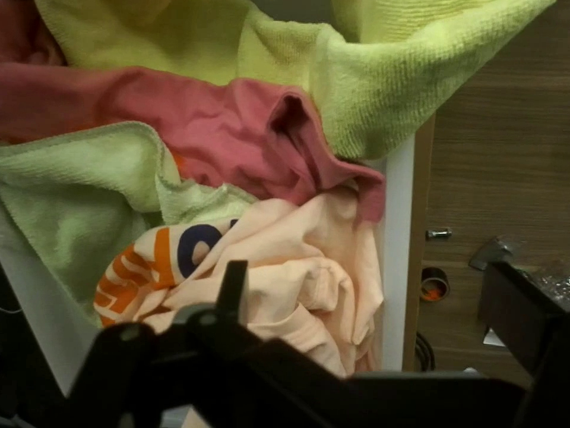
[INFO] foreground pick, the pink garment at x=140, y=101 vs the yellow towelling at x=395, y=83: the yellow towelling
[INFO] how much farther point x=535, y=198 is than the peach printed shirt at x=312, y=285: 0.344 meters
[INFO] farther from viewpoint point x=92, y=245 vs point x=430, y=352: point x=430, y=352
[INFO] straight-line distance the yellow towelling at x=395, y=83 to the pink garment at x=140, y=101: 0.163 meters
